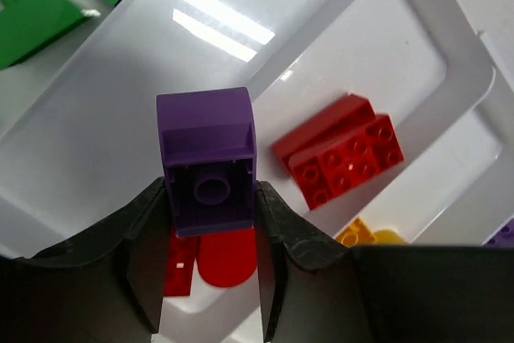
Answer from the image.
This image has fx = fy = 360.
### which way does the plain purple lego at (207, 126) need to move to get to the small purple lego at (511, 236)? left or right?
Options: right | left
right

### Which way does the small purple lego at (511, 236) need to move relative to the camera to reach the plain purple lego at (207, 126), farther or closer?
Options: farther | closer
closer

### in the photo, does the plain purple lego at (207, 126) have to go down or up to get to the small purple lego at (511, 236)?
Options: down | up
down

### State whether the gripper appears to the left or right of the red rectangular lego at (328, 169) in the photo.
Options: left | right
left

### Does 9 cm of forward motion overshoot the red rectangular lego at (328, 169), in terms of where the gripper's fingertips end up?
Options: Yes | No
Yes

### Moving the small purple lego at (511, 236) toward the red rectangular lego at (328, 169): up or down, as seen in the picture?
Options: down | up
up

